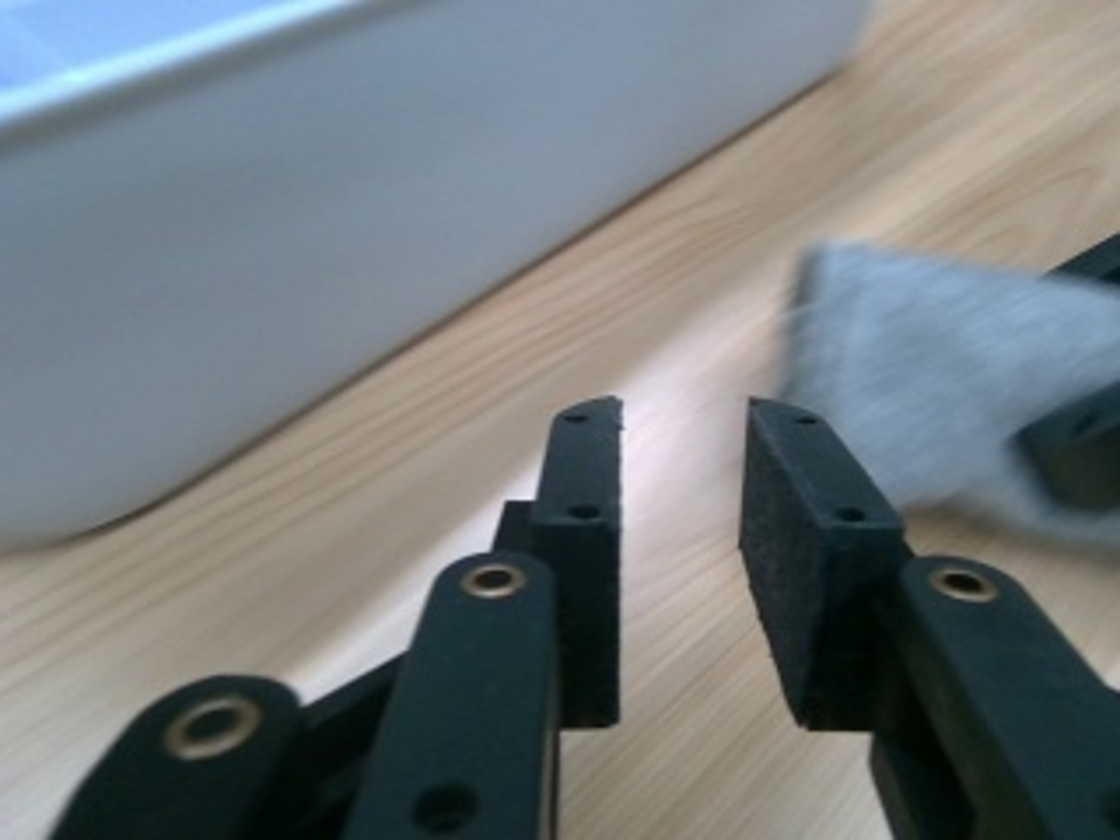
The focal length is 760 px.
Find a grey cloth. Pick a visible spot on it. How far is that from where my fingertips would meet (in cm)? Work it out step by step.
Where the fingertips would meet: pixel (678, 464), depth ≈ 11.2 cm
Grey cloth: pixel (946, 348), depth ≈ 13.1 cm
Ahead = object depth − fingertip depth = 13.1 − 11.2 = 1.9 cm
Right of the fingertips ≈ 4.8 cm
Down from the fingertips ≈ -1.9 cm
Total distance = √(ahead² + right² + down²) = √(1.9² + 4.8² + (-1.9)²) = 5.5 cm
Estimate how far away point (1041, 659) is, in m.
0.059
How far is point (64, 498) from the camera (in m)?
0.124
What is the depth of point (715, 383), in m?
0.171
